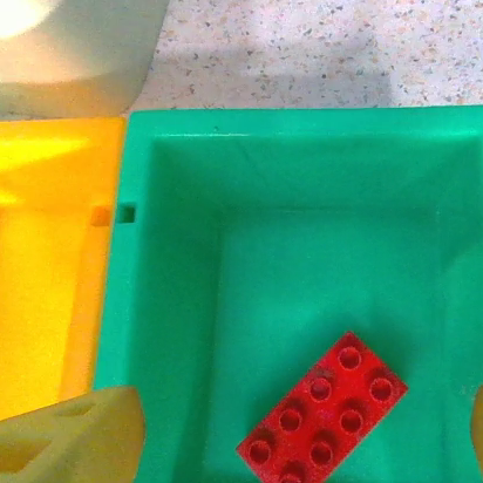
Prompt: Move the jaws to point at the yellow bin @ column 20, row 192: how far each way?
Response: Left by 13 cm, up by 0 cm.

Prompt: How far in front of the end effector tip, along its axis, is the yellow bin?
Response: ~12 cm.

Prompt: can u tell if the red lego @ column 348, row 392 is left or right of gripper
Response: Right.

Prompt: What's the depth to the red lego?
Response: ~17 cm.

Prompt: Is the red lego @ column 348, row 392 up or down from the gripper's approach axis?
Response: Down.

